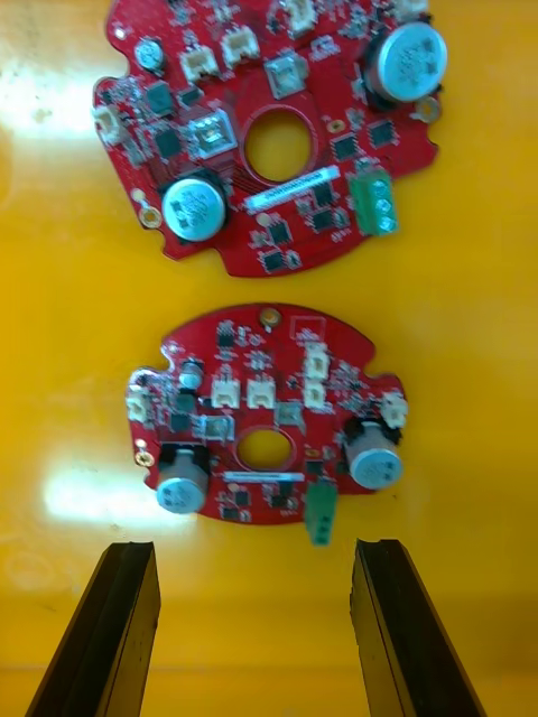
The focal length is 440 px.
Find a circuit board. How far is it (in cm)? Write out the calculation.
Location: (367, 93)
Edge pixels: (101, 138), (427, 138)
Size in the image = 427 - 101 = 326 px
Actual size ≈ 9.0 cm
Distance from the camera = focal length × actual size / size in the image = 440 × 9.0 / 326 = 12.1 cm
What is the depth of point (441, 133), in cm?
12.9
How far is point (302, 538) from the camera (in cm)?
17.3
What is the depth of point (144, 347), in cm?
14.9
